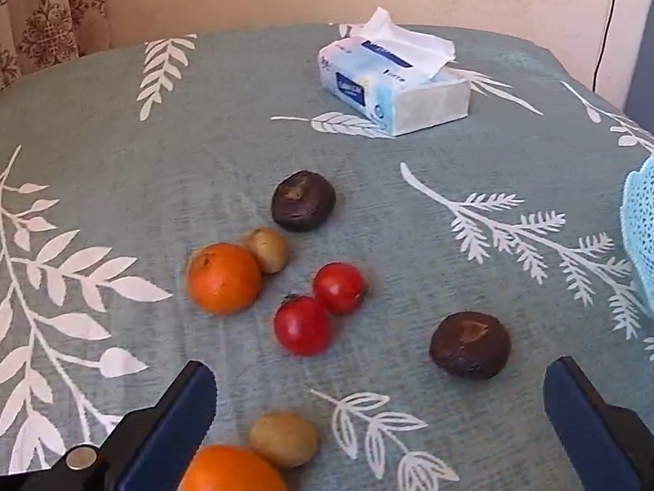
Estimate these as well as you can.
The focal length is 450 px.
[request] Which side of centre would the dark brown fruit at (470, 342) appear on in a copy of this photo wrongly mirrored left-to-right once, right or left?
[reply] Left
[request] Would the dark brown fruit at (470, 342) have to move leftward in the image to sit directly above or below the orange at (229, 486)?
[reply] Yes
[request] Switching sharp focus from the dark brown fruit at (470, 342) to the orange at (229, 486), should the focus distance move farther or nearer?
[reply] Nearer
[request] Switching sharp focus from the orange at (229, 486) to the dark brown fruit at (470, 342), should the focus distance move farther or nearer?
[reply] Farther
